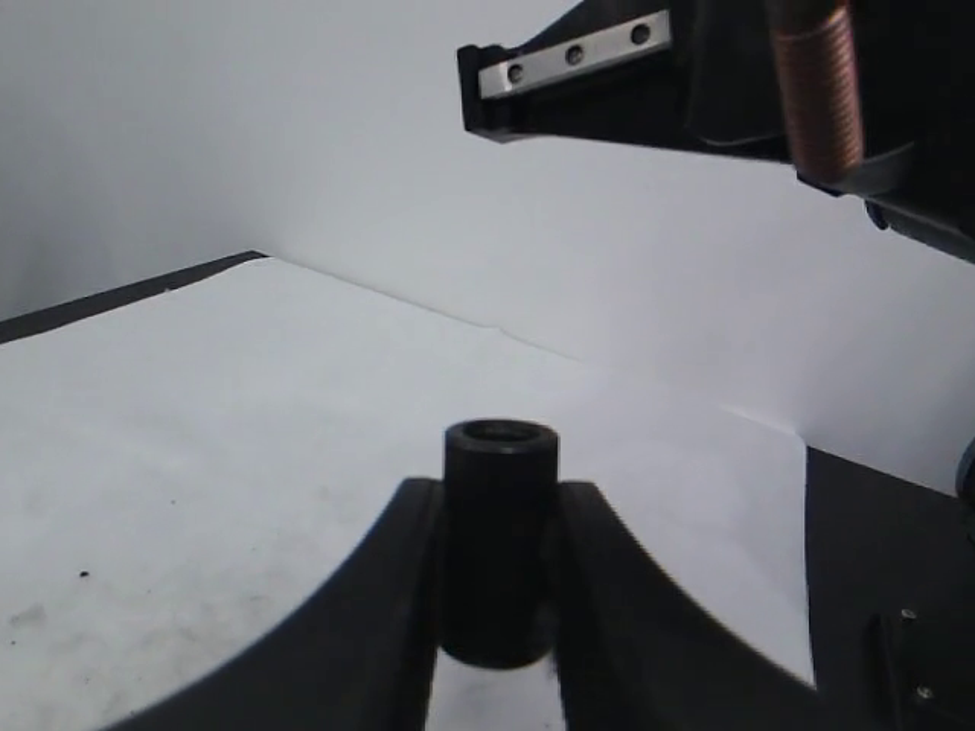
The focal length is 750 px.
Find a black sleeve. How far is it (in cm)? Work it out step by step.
Position in the image: (501, 459)
Endpoints: (492, 667), (502, 419)
Size in the image = sqrt((502 - 492)^2 + (667 - 419)^2) = 248 px
Actual size ≈ 3.7 cm
Distance = focal length * actual size / size in the image = 750 * 3.7 / 248 = 11.2 cm
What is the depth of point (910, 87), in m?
0.136
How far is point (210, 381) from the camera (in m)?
0.574
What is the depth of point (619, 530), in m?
0.099
